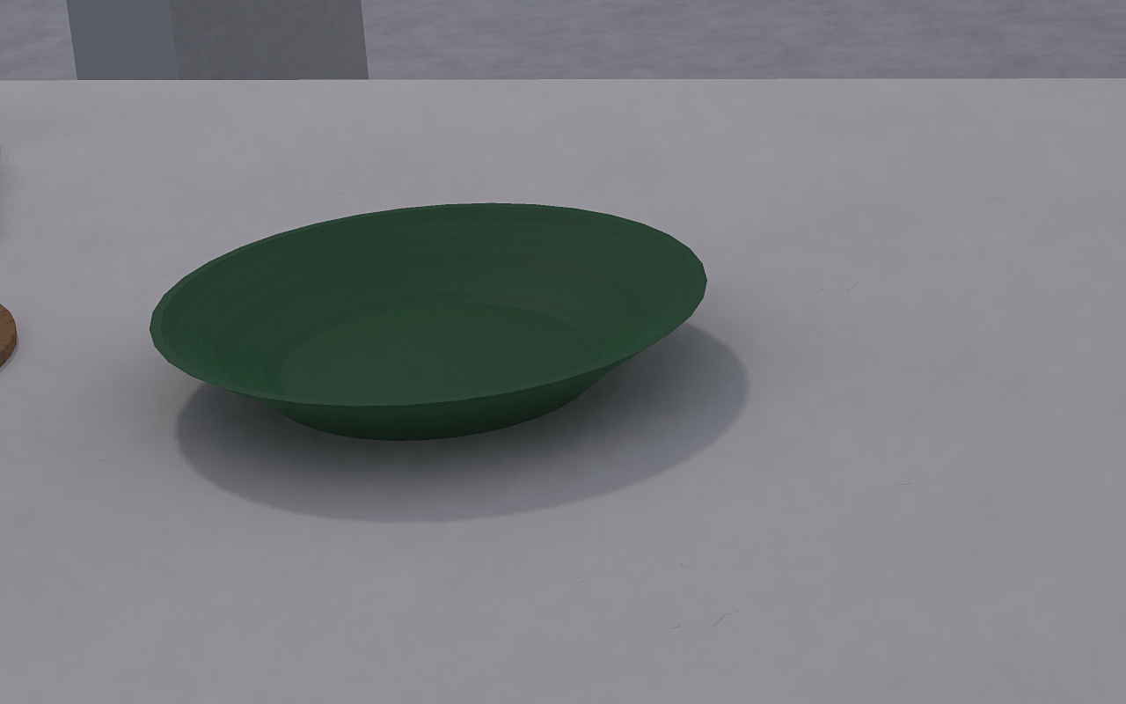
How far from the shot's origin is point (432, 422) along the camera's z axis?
0.797 metres

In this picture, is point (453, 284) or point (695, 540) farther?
point (453, 284)

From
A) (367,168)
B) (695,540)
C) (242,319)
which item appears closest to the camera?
(695,540)

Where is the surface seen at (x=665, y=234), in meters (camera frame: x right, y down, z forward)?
(0.030, -0.034, 0.878)

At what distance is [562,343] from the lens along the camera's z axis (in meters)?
0.858

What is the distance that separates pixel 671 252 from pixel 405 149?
20.4 cm

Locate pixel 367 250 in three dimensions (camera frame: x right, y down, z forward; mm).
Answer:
(-58, -30, 905)

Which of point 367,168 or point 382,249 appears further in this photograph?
point 367,168

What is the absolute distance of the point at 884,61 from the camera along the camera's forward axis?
4.105m

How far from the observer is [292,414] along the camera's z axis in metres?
0.810

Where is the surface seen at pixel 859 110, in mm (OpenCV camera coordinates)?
(102, -84, 1051)

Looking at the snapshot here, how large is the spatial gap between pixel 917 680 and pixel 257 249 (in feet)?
0.985

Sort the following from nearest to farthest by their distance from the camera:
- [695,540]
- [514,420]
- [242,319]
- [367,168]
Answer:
[695,540], [514,420], [242,319], [367,168]

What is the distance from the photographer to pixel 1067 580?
70.7 centimetres

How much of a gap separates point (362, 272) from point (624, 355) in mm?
132

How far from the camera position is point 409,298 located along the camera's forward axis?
895 mm

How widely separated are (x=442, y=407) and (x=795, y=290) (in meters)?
0.155

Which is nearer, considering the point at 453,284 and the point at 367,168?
the point at 453,284

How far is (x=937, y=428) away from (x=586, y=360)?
0.348 feet

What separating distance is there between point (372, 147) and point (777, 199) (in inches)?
6.25

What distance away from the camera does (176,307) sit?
856 millimetres

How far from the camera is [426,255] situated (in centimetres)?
90.5

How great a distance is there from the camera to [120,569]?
0.750m
